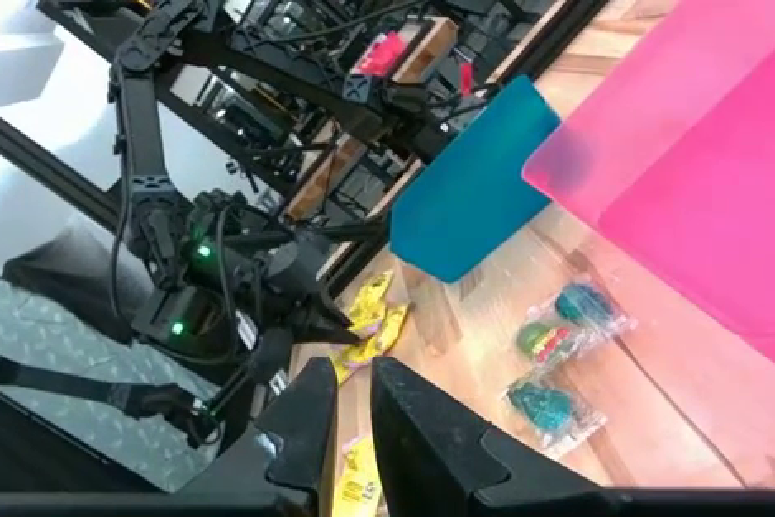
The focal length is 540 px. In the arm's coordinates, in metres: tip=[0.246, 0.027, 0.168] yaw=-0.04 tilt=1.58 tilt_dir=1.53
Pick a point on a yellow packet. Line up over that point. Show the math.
Yellow packet: pixel (357, 489)
Spot straight below the gripper: below the image
Gap right in the image ≈ -0.158 m
Gap up in the image ≈ 0.233 m
Image right, in the arm's axes = (cos(yaw), sin(yaw)) = (cos(-0.04), sin(-0.04)) = (0.999, -0.040)
Image up, in the arm's axes = (-sin(yaw), cos(yaw)) = (0.040, 0.999)
Move = gap right × image right + gap up × image up = -0.158 × (0.999, -0.040) + 0.233 × (0.040, 0.999) = (-0.149, 0.239) m
Target = tip + move = (0.246, 0.027) + (-0.149, 0.239) = (0.097, 0.266) m
Length of the move = √((-0.149)² + 0.239²) = 0.282 m
Lined up already (within 0.02 m)? 0.282 ≥ 0.02, so no
